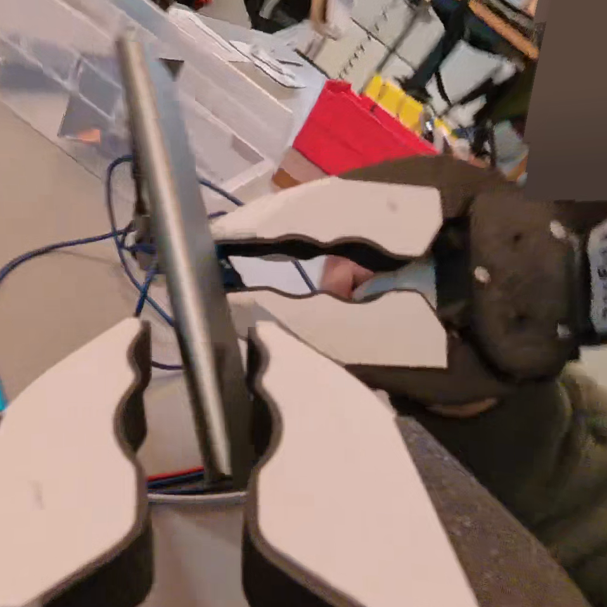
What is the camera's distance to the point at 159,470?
0.824 feet

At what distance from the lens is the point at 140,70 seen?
0.155 metres

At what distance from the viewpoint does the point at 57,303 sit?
11.55 inches

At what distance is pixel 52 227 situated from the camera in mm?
347

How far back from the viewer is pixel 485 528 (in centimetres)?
7.6

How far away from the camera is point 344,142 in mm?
847

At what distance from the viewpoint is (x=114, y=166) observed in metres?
0.420

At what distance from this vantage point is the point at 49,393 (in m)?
0.089

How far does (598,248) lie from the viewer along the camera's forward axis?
223 millimetres
